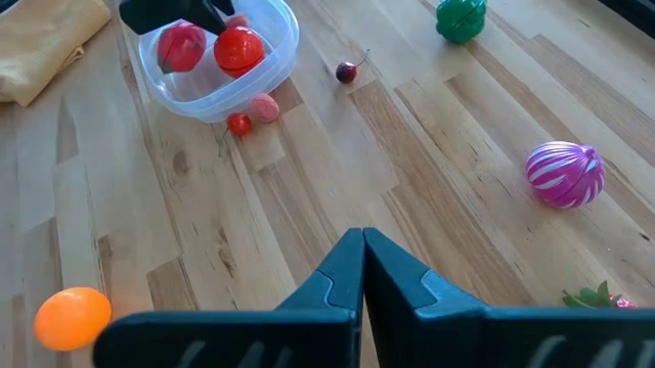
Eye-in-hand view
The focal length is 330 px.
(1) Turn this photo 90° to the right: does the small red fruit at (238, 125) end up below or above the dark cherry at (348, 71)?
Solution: above
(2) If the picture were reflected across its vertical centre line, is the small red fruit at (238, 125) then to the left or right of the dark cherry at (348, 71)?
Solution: right
